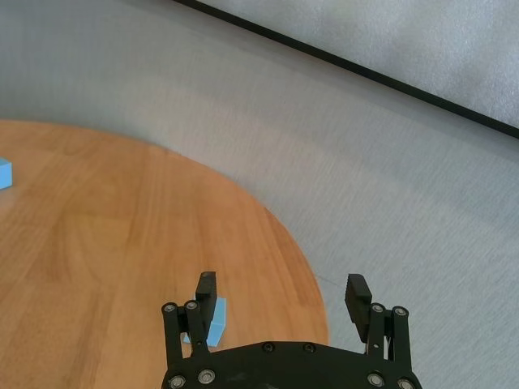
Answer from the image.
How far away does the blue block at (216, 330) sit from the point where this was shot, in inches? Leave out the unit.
10.7
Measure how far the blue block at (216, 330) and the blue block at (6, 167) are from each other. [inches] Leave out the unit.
11.7
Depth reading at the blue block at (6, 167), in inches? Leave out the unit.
13.9
